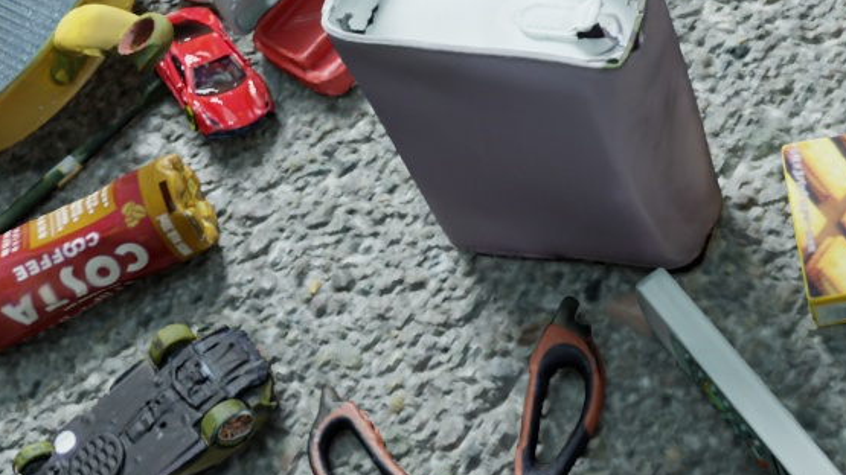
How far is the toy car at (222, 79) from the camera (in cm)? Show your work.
Edge pixels: (167, 14), (248, 129)
True size: about 8.3 cm
Size in the image = sqrt((248 - 167)^2 + (129 - 14)^2) = 141 px
Focal length: about 1400 px
Depth = focal length * true size / size in the image = 1400 * 8.3 / 141 = 82.4 cm
